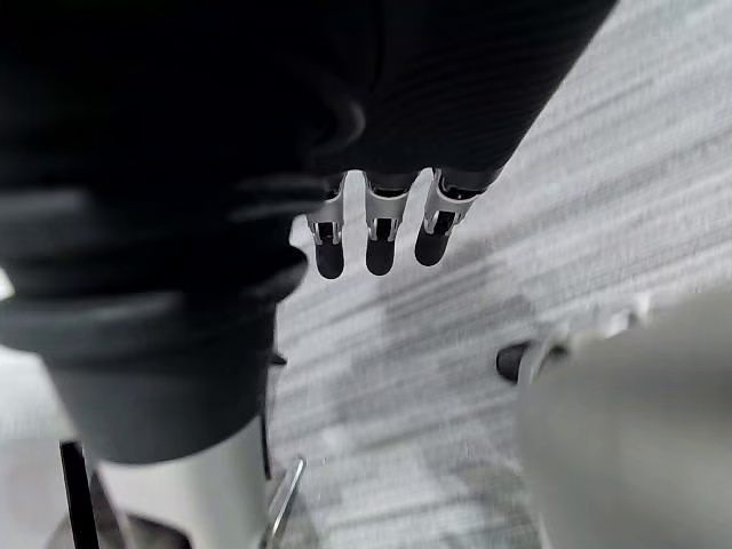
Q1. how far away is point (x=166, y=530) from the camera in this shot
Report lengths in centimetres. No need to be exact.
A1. About 7cm.

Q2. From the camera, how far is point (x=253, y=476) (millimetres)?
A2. I'd estimate 74mm.

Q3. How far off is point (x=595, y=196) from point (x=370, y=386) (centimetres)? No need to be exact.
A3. It's about 46cm.

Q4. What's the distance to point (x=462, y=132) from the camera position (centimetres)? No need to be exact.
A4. 7cm, roughly.

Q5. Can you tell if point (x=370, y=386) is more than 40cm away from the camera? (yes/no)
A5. yes

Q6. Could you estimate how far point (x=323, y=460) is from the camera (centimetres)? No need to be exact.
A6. It's about 65cm away.

